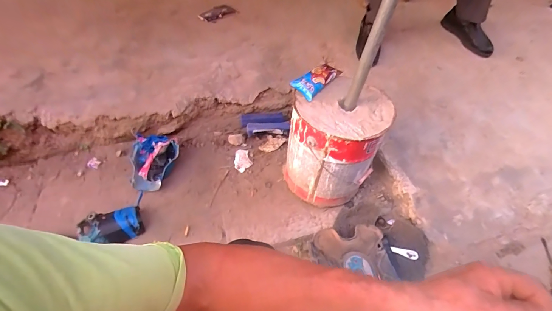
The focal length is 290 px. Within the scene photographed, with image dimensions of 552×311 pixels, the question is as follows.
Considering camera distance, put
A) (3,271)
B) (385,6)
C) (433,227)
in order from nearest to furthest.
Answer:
(3,271) < (385,6) < (433,227)

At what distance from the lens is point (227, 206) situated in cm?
105.8

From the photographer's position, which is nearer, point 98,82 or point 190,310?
point 190,310

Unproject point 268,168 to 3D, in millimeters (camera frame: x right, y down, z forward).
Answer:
(-29, 50, 1158)

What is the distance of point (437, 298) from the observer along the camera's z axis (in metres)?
0.271

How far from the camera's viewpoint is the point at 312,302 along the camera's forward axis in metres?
0.312

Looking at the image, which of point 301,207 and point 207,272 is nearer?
point 207,272

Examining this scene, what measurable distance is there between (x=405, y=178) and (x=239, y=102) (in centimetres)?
71.4

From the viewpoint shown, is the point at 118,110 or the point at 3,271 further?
the point at 118,110

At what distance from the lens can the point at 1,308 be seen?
18.8cm

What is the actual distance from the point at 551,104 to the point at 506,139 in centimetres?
36.3

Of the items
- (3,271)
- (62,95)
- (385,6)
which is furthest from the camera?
(62,95)

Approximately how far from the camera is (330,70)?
0.938 meters

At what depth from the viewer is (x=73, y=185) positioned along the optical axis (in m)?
1.132

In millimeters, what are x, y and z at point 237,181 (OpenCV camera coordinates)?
(-144, 96, 1093)

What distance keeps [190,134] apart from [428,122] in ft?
3.183

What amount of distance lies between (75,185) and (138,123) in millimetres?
346

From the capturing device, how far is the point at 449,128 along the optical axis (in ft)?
3.795

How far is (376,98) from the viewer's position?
2.843 feet

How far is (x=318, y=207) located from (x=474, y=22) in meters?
1.223

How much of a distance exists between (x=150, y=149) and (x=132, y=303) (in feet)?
3.069

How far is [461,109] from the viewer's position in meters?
1.204

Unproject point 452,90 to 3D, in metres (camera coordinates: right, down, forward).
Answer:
(0.758, -0.276, 1.258)
